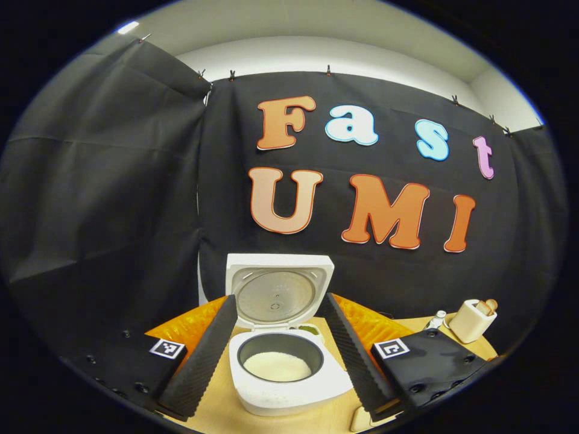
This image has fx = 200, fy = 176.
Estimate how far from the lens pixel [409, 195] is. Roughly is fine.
69 centimeters
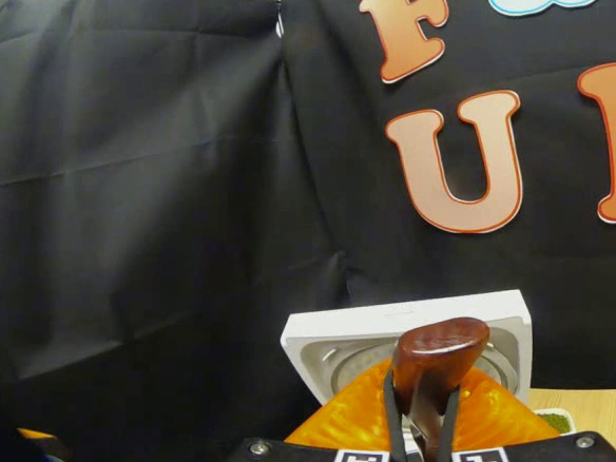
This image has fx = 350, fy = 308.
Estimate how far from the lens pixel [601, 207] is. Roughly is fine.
41 centimeters
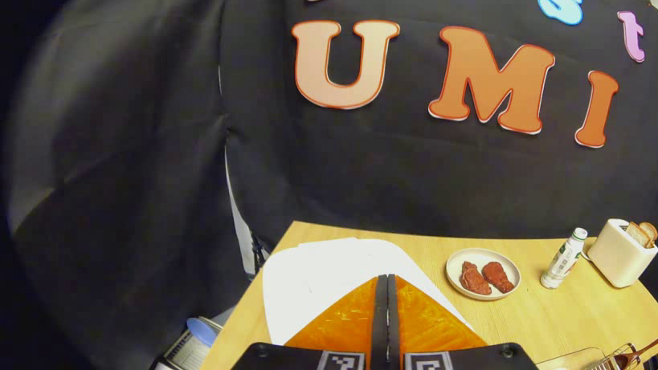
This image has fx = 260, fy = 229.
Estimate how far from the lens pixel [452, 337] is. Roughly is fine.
7 centimeters
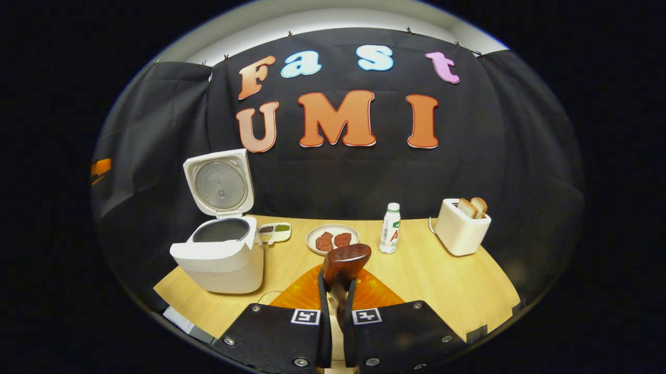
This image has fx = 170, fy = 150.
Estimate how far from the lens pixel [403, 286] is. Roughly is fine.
35 centimeters
